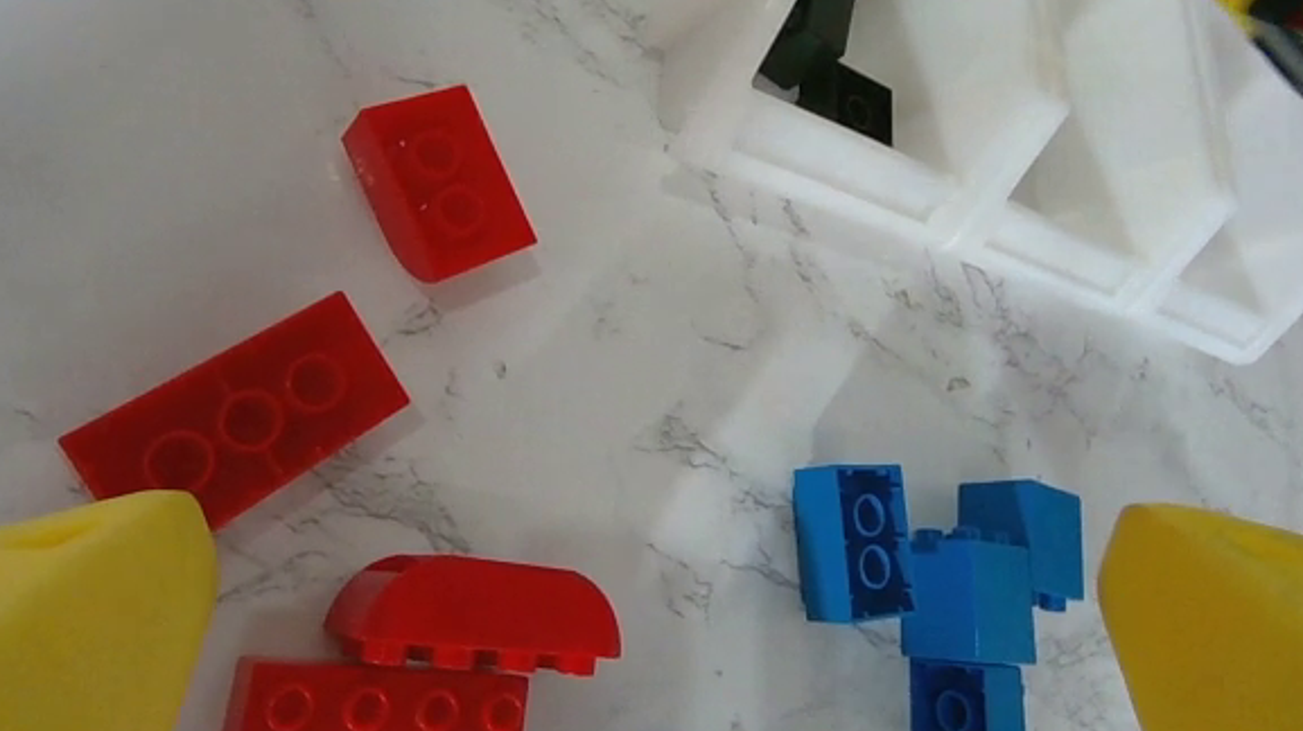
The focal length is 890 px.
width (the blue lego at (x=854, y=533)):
0.038 meters
